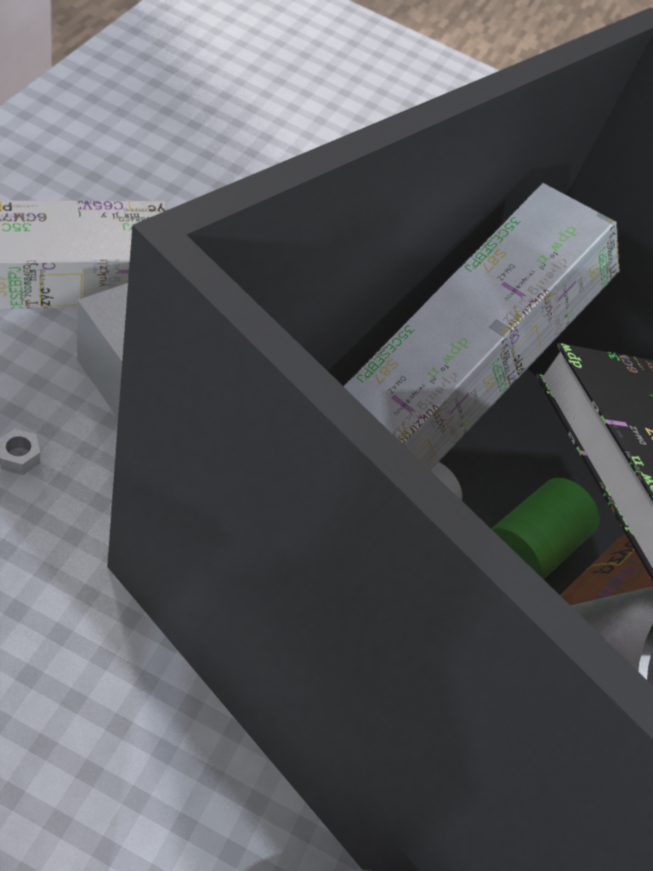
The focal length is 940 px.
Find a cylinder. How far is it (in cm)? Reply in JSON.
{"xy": [549, 525], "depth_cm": 47.9}
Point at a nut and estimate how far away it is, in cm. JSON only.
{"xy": [20, 461], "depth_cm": 46.6}
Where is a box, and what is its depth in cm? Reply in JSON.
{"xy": [488, 322], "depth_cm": 40.7}
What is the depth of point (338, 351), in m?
0.438
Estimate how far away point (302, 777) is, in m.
0.399
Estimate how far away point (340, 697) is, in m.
0.333
